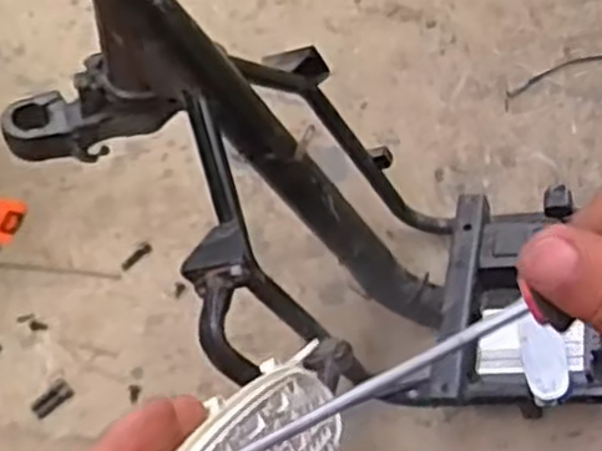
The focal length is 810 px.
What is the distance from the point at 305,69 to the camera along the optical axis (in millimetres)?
747

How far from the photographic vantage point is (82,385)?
2.996 ft

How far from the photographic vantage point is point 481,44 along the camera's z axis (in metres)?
1.04

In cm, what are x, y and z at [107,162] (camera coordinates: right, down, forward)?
(-21.4, -7.7, 104.4)

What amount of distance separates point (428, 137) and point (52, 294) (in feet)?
1.46

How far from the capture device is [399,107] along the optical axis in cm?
100.4

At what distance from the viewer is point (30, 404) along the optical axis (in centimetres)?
91.5

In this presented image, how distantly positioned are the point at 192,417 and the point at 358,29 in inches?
33.46

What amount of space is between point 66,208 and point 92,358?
197 millimetres

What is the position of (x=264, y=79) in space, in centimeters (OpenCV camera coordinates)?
(-2.6, -12.8, 73.3)

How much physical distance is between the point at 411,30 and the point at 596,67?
0.25 m

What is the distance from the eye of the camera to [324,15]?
110.4cm

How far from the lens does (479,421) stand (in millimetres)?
790

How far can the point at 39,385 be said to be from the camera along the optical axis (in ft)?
3.02

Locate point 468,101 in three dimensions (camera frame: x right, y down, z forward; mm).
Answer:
(208, -154, 990)

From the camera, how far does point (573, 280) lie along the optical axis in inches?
8.31
